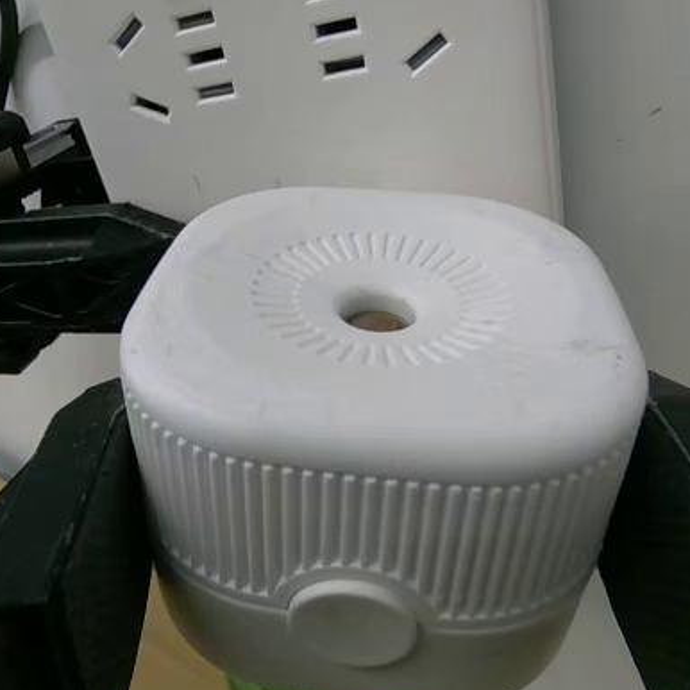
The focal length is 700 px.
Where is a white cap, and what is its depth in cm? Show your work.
Position in the image: (383, 503)
Endpoints: (133, 428), (625, 467)
Size in pixels = sqrt((625 - 133)**2 + (467 - 428)**2) = 494 px
Physical size ~ 4.9 cm
Distance from the camera = focal length * physical size / size in pixels = 700 * 4.9 / 494 = 6.9 cm
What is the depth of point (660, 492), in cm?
7.4
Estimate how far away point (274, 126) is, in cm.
12.3
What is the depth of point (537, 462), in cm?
6.2
